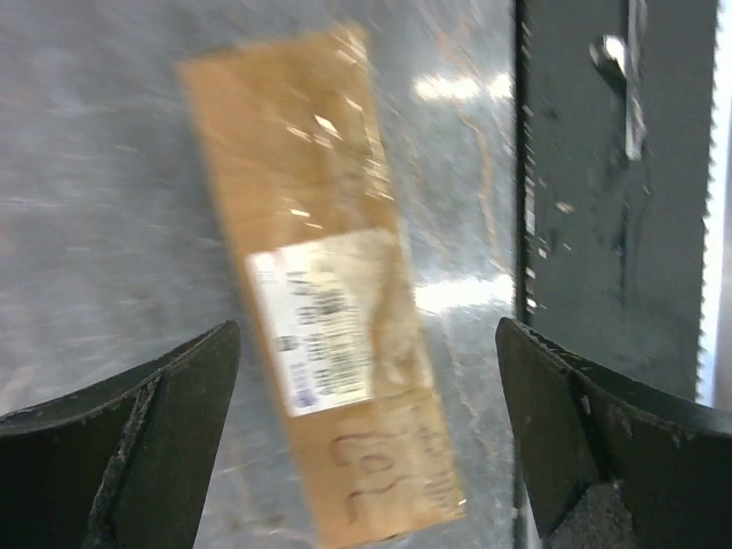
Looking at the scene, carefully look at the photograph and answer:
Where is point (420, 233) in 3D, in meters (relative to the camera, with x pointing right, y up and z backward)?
(0.028, 0.025, -0.266)

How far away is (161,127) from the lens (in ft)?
0.80

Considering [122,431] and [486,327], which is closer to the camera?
[122,431]

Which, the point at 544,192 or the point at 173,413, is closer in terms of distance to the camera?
the point at 173,413

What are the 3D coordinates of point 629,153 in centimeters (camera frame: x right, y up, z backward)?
(15.3, 7.3, -26.5)

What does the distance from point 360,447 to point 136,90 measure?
0.22 metres

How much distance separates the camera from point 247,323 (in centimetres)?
26.6

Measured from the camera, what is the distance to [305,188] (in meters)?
0.19

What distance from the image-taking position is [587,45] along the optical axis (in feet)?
0.84

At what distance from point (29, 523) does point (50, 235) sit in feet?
0.78

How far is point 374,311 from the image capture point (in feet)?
0.64

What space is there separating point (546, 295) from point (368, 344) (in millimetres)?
136

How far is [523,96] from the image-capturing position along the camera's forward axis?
10.17 inches

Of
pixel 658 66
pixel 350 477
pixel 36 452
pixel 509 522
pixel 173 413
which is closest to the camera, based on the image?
pixel 36 452

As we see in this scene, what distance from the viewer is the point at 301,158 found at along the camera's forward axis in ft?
0.61

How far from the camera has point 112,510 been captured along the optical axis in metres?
0.08

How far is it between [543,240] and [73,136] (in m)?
0.27

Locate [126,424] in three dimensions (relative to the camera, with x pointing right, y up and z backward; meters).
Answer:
(-0.045, -0.027, -0.081)

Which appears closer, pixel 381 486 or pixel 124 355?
pixel 381 486

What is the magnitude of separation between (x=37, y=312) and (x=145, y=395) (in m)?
0.22

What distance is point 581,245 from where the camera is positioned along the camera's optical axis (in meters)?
0.27

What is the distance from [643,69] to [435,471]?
0.25 m

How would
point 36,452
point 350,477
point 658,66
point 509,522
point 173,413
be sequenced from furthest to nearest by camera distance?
1. point 509,522
2. point 658,66
3. point 350,477
4. point 173,413
5. point 36,452
